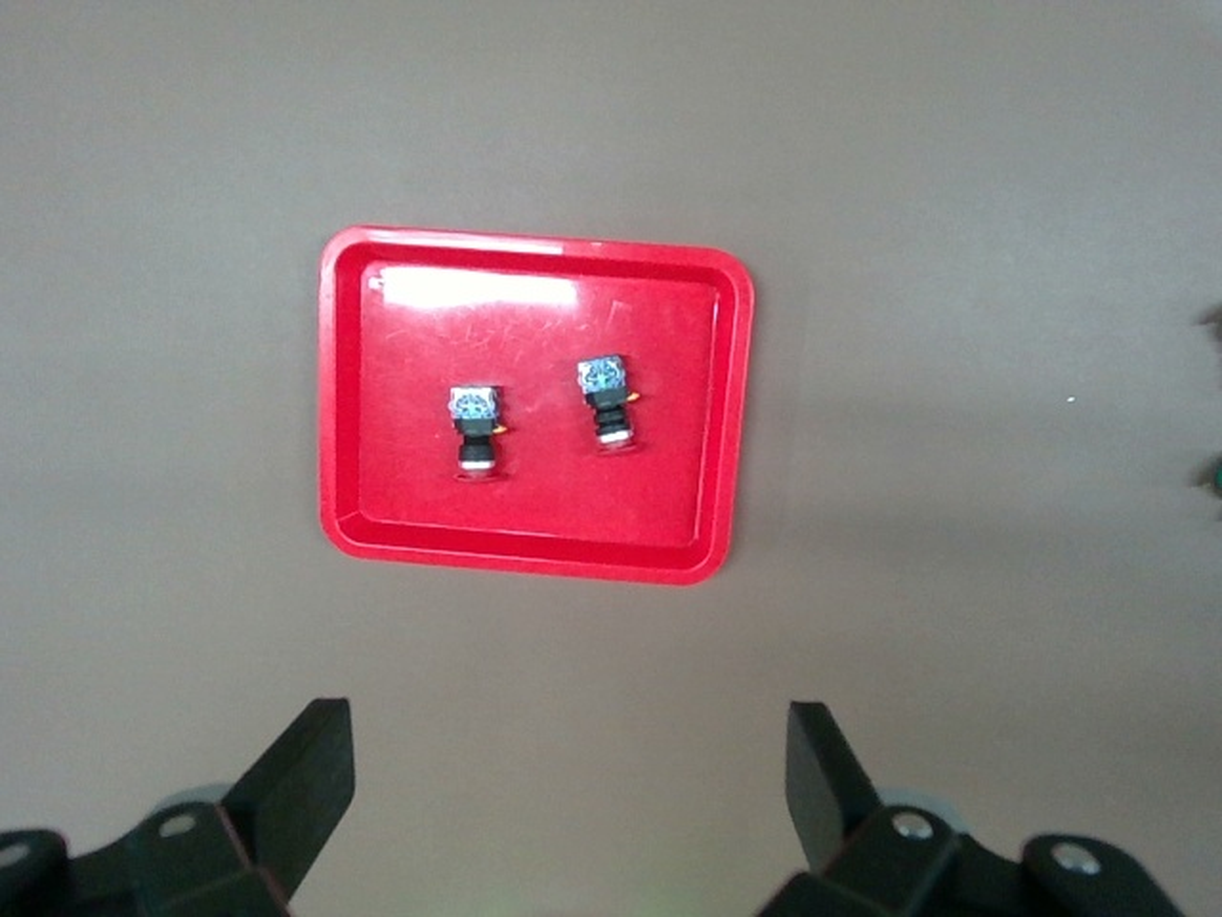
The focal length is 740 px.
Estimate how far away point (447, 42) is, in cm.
55.8
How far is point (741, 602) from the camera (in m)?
0.635
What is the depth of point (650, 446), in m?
0.611
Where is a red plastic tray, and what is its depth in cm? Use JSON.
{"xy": [426, 310], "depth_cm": 59.7}
